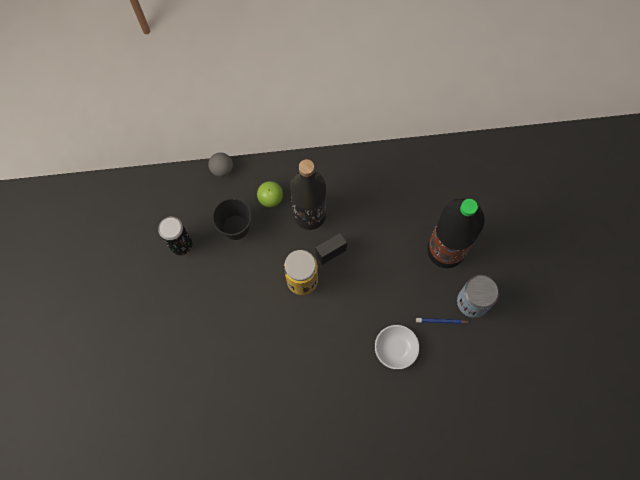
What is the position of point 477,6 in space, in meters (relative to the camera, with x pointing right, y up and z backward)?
(0.590, 0.875, -2.944)

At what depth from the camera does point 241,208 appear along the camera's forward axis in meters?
1.793

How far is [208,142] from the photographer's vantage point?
9.186 feet

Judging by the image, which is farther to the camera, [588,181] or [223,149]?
[223,149]

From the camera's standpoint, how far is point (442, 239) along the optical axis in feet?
5.358

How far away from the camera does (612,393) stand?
1.715m

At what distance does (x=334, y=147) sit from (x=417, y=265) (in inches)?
13.71

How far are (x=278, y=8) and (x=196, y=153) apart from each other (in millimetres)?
650

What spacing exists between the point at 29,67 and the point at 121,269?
4.698ft

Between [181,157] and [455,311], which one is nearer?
[455,311]

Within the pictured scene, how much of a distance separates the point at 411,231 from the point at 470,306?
242mm

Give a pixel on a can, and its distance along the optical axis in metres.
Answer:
(175, 235), 1.686 metres

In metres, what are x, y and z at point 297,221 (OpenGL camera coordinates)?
(-0.052, 0.043, -1.806)

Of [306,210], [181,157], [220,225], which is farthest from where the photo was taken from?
[181,157]

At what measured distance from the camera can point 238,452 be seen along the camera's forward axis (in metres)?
1.688

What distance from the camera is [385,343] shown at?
174.6 cm

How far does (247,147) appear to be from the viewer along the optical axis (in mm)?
2793

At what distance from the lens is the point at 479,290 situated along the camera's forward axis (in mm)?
1670
